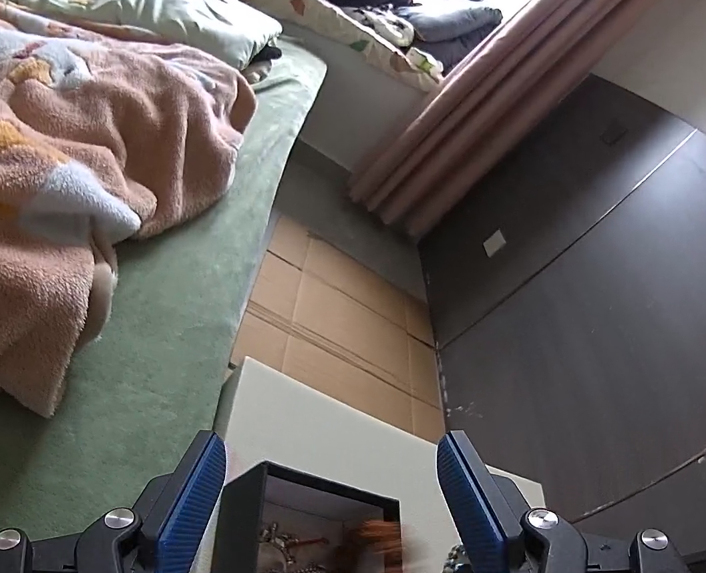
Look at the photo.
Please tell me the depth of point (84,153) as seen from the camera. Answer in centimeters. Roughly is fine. 24 centimeters, roughly.
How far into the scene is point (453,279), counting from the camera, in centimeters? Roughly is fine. Around 158 centimeters.
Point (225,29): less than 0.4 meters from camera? Nope
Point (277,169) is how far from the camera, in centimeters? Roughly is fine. Roughly 60 centimeters from the viewpoint.
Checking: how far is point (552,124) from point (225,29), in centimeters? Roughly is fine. That's roughly 139 centimeters.
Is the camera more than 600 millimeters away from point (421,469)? Nope
